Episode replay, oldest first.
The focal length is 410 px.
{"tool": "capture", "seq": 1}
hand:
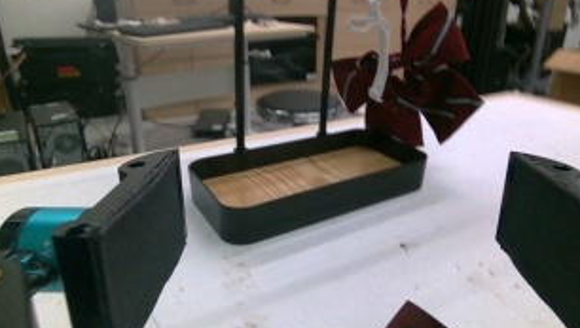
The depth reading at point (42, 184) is 1.3 feet.
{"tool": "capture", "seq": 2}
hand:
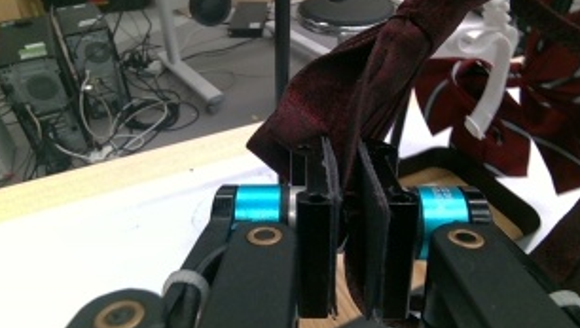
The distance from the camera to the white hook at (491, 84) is 0.8 feet.
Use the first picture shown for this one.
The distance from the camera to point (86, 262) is 0.2 feet.
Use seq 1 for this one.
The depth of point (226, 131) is 7.8 feet.
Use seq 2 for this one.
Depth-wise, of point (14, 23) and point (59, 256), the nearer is point (59, 256).
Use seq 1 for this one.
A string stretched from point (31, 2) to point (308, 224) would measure 9.7 feet.
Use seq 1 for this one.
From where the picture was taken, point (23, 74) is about 7.9 feet away.
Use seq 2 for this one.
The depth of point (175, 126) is 5.1 feet.
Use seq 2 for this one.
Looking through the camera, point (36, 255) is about 1.0 feet away.
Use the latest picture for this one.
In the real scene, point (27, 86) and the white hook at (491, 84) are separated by 4.5 feet, point to point.
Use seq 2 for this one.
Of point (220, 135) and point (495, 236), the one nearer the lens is point (495, 236).
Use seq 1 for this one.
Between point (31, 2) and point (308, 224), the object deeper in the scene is point (31, 2).
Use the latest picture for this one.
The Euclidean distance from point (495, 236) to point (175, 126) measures 5.2 feet.
